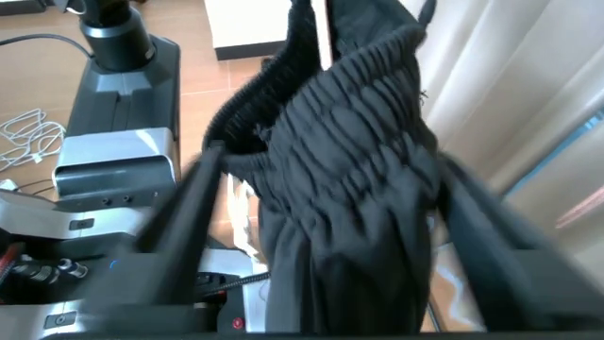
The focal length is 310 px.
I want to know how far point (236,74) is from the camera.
Looks like 1844 mm.

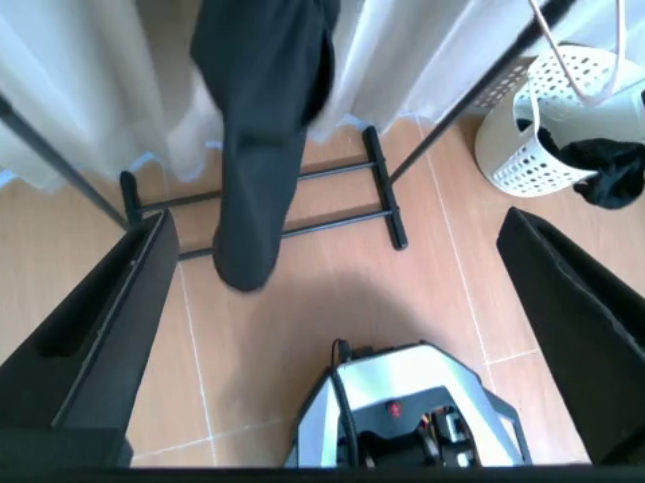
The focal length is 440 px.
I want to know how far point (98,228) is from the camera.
Looks like 1258 mm.

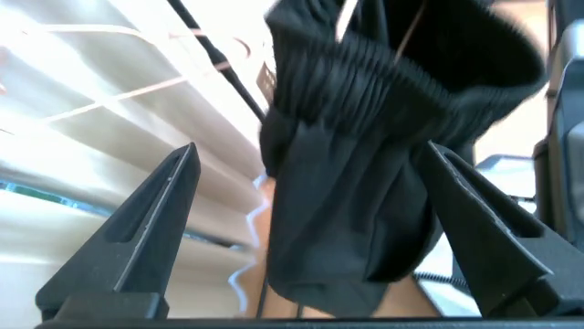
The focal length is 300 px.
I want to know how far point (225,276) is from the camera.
Looks like 1229 mm.

